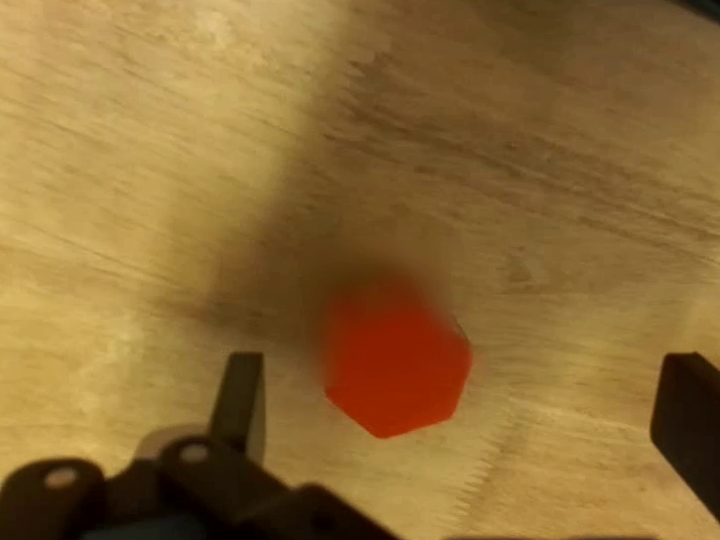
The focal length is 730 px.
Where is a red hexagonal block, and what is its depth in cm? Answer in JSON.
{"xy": [397, 348], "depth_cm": 18.6}
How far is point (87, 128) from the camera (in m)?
0.184
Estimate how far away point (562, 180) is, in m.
0.200
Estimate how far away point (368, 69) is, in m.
0.184
